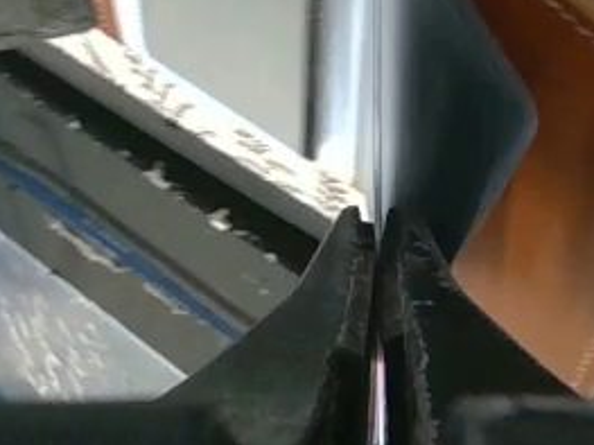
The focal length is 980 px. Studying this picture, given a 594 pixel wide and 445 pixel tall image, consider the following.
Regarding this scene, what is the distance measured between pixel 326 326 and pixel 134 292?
0.940ft

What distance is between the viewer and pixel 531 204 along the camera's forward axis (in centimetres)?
17.1

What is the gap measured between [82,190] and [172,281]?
47 millimetres

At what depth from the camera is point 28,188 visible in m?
0.385

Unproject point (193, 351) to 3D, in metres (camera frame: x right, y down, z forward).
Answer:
(-0.038, 0.047, 0.375)

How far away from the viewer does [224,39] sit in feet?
0.704

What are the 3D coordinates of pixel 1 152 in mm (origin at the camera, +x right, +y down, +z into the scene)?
(-114, -28, 390)

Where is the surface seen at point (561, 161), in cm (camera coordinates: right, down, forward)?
(4.4, -1.0, 16.0)

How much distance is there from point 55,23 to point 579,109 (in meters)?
0.109

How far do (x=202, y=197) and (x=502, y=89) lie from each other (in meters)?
0.167

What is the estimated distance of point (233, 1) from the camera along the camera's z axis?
0.664 feet

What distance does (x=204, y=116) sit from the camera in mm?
265

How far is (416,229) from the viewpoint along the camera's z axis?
0.132 meters

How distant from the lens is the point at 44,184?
0.383 meters

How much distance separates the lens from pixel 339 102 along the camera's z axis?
20.3 centimetres

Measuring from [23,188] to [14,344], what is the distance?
0.712ft

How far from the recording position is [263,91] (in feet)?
0.716
